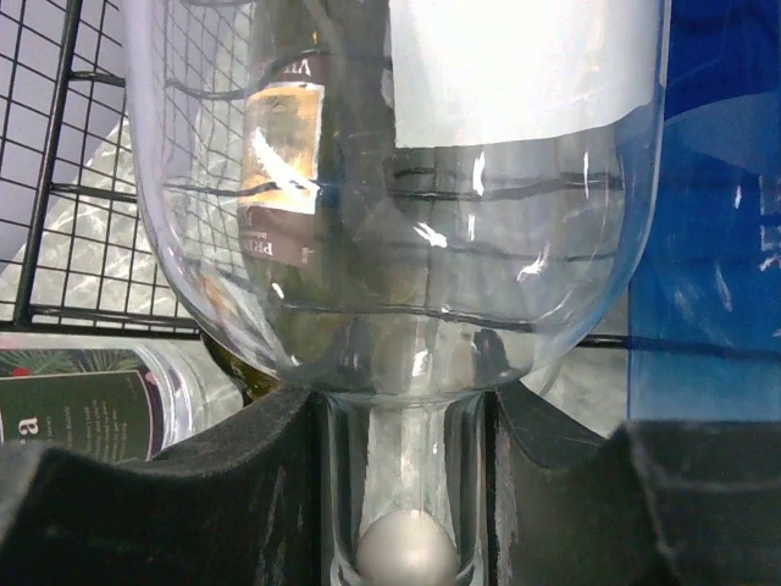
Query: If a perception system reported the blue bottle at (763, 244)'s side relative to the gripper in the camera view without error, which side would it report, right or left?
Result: right
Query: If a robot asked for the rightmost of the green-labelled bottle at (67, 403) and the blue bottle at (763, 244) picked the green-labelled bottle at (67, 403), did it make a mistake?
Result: yes
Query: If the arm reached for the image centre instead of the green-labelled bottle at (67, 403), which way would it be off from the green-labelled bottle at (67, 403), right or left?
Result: right
